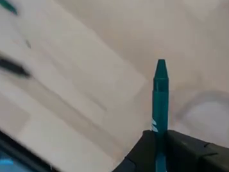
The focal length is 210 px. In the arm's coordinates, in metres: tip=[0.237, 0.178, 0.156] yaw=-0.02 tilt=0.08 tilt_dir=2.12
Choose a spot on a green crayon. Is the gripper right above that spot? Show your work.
Green crayon: at (160, 110)
Where the gripper would land: (156, 80)
Gap right in the image ≈ -0.001 m
Gap up in the image ≈ 0.018 m (as if seen from straight overhead; perspective puts the point's pixel below the landing spot)
Image right, in the arm's axes = (cos(yaw), sin(yaw)) = (cos(-0.02), sin(-0.02)) = (1.000, -0.020)
Image up, in the arm's axes = (-sin(yaw), cos(yaw)) = (0.020, 1.000)
Move = gap right · image right + gap up · image up = -0.001 · (1.000, -0.020) + 0.018 · (0.020, 1.000) = (-0.001, 0.018) m
Target = tip + move = (0.237, 0.178) + (-0.001, 0.018) = (0.236, 0.196) m
Length of the move = √((-0.001)² + 0.018²) = 0.018 m
Lined up (within 0.02 m)? 0.018 < 0.02, so yes
